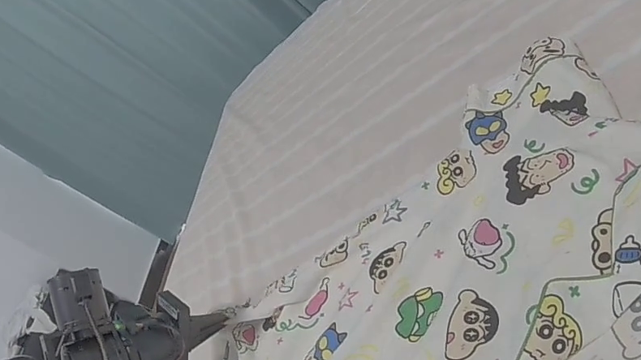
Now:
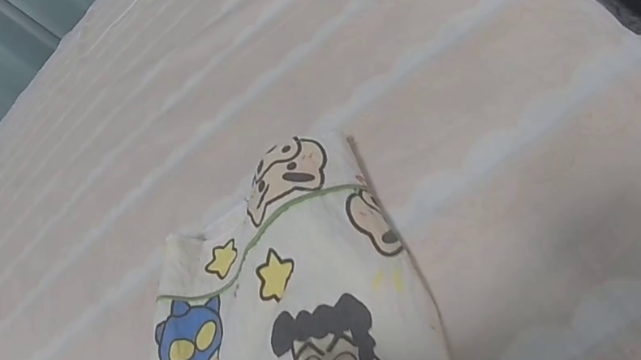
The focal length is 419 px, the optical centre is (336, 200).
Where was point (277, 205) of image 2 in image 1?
[540, 62]
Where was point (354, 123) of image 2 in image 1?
[576, 37]
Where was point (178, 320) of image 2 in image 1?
[480, 120]
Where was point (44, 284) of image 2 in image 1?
[344, 142]
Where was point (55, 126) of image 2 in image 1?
[333, 60]
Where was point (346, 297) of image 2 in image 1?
[573, 94]
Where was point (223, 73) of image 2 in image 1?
[491, 18]
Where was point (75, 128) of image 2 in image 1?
[358, 58]
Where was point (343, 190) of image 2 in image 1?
[573, 56]
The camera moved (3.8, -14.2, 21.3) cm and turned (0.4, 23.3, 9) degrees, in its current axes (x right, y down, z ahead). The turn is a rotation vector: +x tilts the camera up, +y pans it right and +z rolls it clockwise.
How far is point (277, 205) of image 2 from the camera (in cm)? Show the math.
In image 1: (540, 62)
Lens distortion: too large to triangulate
Depth by eye ≈ 18.7 cm
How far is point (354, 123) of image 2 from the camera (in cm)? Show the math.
In image 1: (576, 37)
Lens distortion: too large to triangulate
Depth by eye ≈ 21.3 cm
